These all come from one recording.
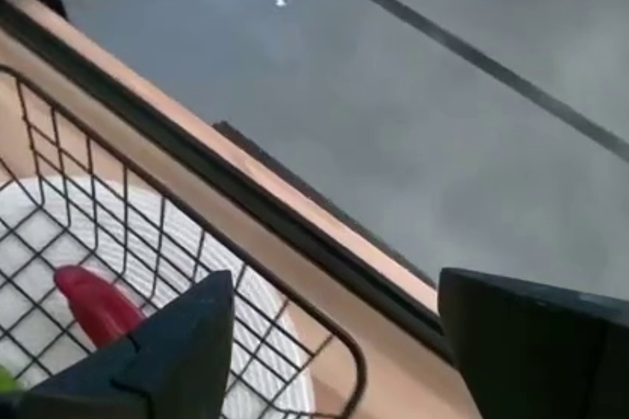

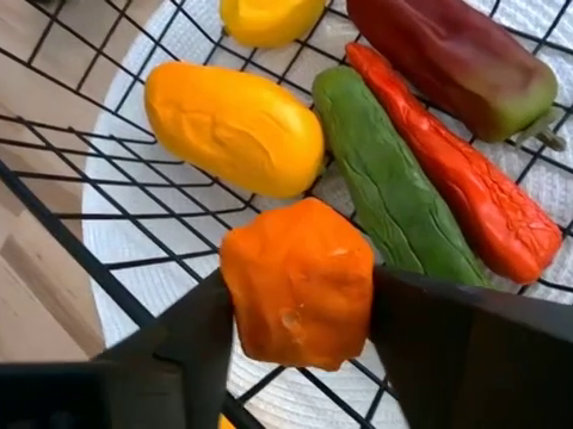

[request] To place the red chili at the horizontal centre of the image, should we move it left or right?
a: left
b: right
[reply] a
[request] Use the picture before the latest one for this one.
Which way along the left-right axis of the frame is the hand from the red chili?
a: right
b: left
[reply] a
